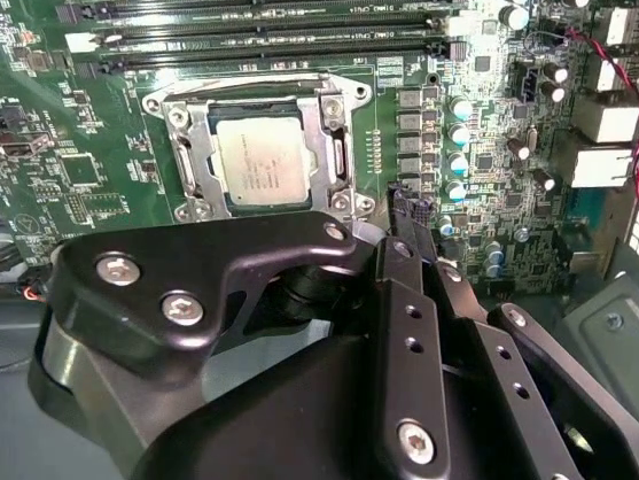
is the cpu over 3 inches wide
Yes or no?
No.
